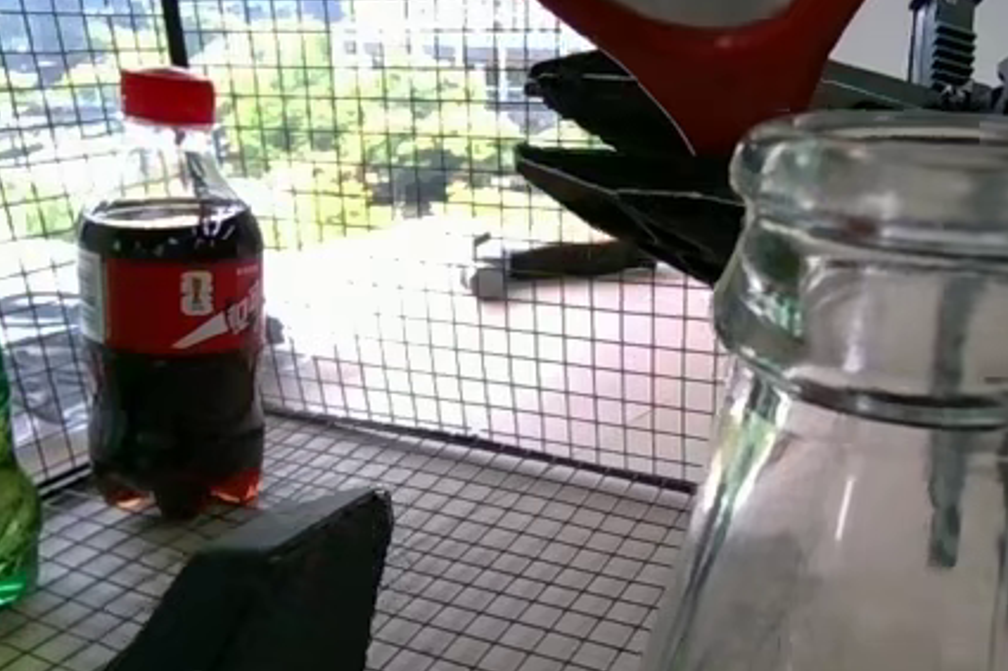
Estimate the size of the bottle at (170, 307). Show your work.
Physical size ≈ 15.7 cm
Edge pixels: (170, 69), (170, 515)
Size in pixels = 515 - 69 = 446 px
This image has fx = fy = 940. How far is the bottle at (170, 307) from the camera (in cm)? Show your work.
Depth = focal length · physical size / size in pixels = 940 · 15.7 / 446 = 33.1 cm
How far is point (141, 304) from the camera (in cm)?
31.4
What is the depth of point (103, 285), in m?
0.315
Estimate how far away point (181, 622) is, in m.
0.067
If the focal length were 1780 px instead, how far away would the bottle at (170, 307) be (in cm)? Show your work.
Depth = focal length · physical size / size in pixels = 1780 · 15.7 / 446 = 62.7 cm
